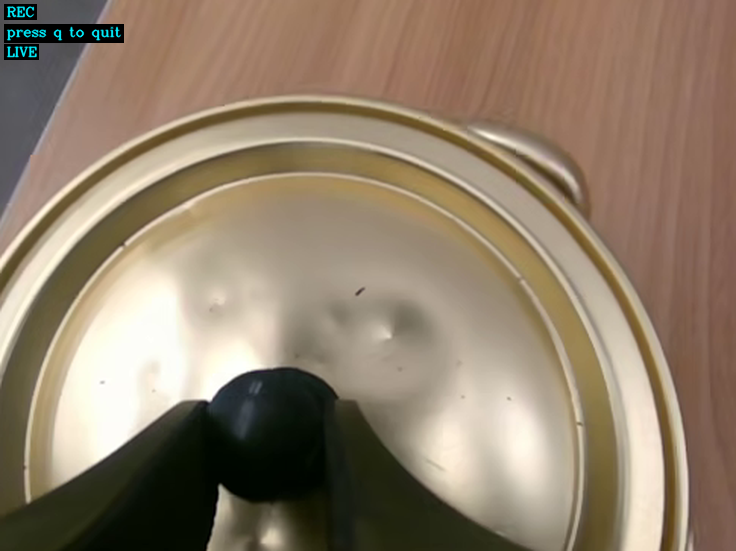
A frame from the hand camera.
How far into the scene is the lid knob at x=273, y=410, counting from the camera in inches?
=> Around 4.4 in.
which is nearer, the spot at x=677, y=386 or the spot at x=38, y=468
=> Closer: the spot at x=38, y=468
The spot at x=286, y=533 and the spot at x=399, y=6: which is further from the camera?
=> The more distant is the spot at x=399, y=6.
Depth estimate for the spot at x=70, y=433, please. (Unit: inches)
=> It's roughly 5.5 in from the lens.
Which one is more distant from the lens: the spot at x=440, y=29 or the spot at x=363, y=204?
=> The more distant is the spot at x=440, y=29.
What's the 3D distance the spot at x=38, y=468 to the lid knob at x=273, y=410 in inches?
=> They're about 2.7 in apart.
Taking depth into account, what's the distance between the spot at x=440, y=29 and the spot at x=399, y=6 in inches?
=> Best guess: 1.0 in.
